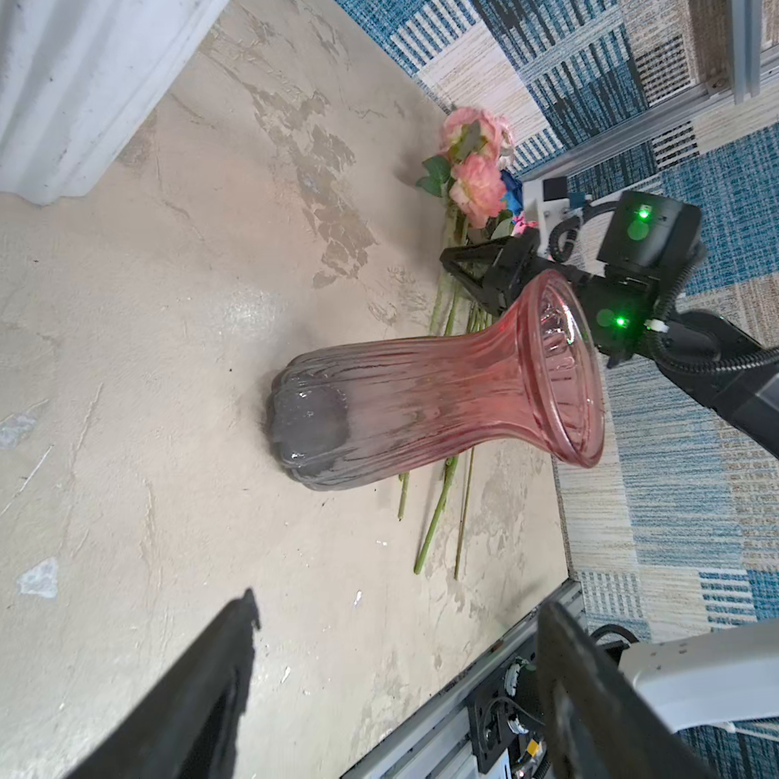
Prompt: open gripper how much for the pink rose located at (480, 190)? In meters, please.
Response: 0.070 meters.

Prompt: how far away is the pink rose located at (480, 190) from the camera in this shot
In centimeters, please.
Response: 56.4 centimeters.

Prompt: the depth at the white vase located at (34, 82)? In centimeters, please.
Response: 17.1 centimeters.

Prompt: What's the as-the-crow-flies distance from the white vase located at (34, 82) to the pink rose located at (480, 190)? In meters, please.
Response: 0.480 meters.

